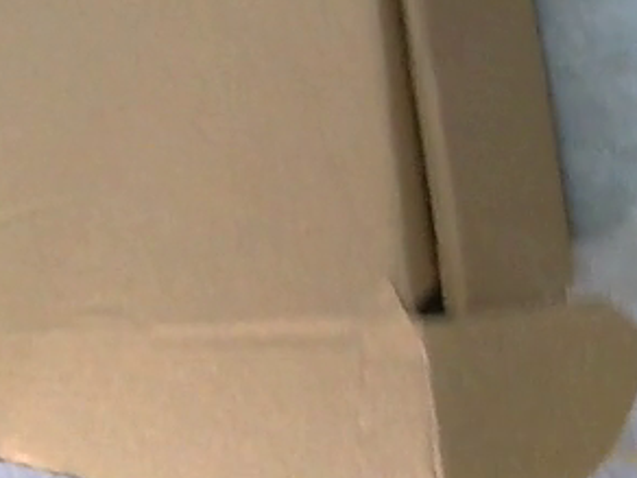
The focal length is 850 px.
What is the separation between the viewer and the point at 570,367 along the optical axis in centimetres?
14.3

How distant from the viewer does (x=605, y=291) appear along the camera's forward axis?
0.524 feet

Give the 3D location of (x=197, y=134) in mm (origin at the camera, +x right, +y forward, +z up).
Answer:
(-23, 163, 20)

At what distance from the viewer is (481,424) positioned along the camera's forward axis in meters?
0.132

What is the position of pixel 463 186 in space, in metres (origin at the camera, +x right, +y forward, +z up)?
(0.023, 0.134, 0.008)

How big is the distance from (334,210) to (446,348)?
2.9 cm

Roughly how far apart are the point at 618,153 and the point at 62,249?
12.7 cm

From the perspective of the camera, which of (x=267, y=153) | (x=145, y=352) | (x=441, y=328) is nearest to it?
(x=441, y=328)

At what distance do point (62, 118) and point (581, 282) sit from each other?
122 mm

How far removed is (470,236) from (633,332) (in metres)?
0.043

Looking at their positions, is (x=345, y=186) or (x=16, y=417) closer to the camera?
(x=345, y=186)

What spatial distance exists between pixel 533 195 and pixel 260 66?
54 millimetres

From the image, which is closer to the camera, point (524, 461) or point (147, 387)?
point (524, 461)

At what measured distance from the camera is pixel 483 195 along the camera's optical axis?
139 millimetres

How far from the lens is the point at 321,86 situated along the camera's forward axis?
140 mm

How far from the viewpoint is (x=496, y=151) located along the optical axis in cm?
14.3

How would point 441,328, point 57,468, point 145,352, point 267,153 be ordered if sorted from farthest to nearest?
point 57,468 → point 145,352 → point 267,153 → point 441,328

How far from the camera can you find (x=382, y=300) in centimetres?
13.4

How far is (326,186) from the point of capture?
141 millimetres

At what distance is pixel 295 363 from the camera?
0.487ft

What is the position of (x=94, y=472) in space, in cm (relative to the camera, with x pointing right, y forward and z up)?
(-5.3, 20.2, -5.5)

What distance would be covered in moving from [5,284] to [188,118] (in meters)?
0.092
